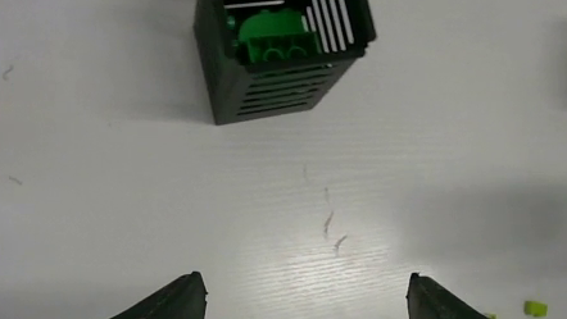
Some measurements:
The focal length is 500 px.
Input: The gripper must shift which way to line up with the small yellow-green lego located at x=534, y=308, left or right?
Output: right
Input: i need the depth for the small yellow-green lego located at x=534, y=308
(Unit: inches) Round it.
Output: 16
